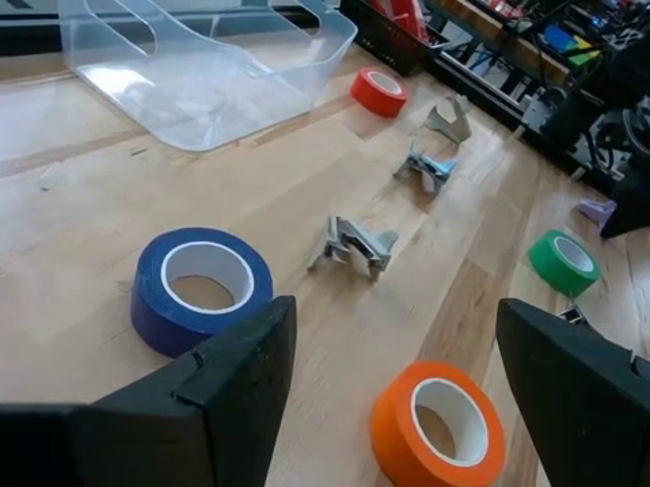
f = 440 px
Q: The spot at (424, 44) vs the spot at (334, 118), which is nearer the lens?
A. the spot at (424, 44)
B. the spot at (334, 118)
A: B
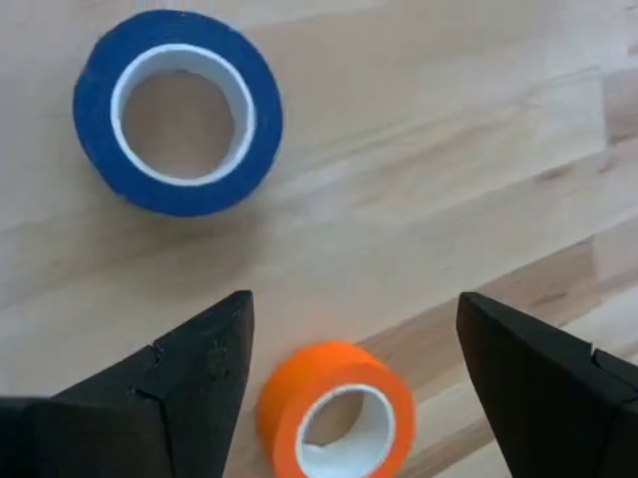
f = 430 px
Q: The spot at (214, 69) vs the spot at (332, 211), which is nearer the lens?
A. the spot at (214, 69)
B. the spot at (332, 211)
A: A
